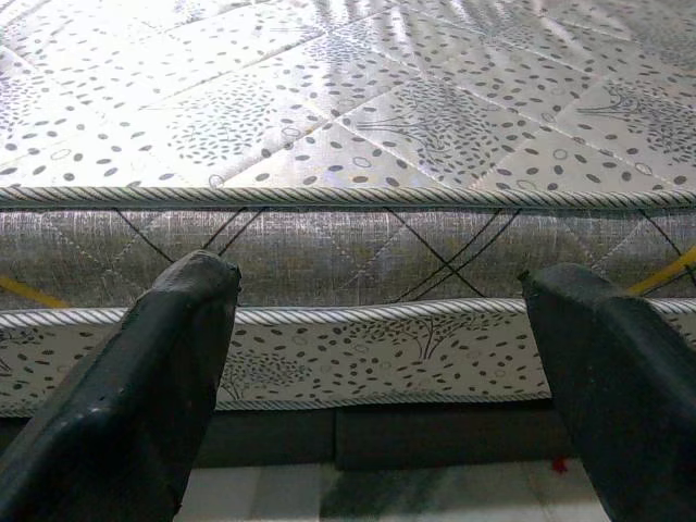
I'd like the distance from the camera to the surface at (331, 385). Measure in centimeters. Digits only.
33.9

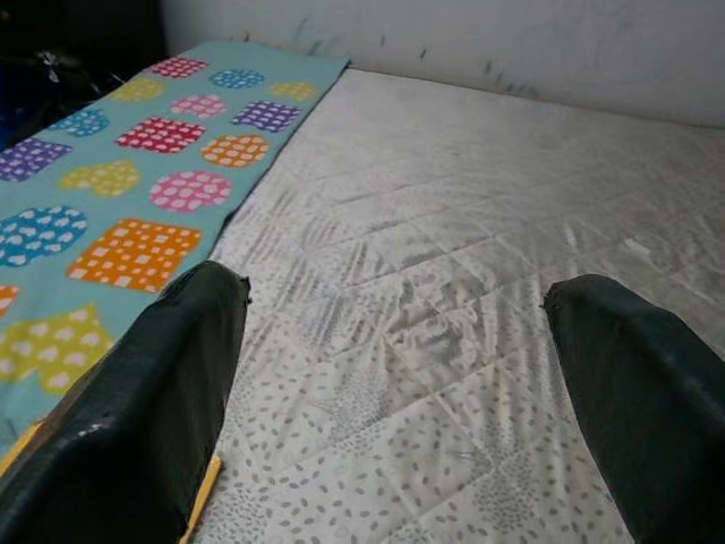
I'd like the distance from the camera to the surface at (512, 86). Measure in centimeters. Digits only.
126.7

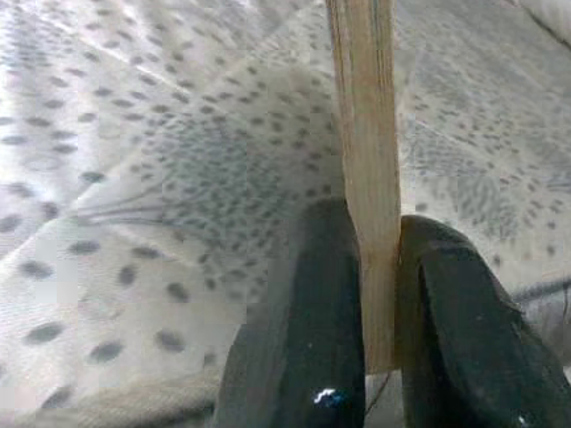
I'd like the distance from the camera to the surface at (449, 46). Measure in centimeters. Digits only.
50.3

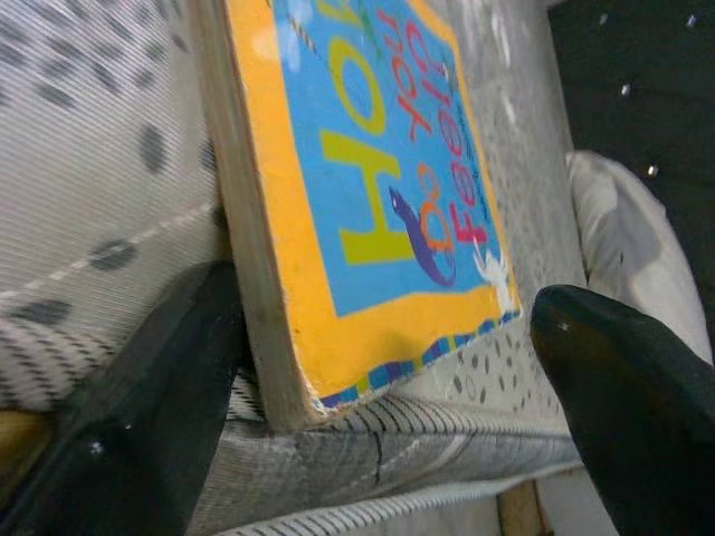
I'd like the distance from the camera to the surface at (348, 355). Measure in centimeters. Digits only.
9.5

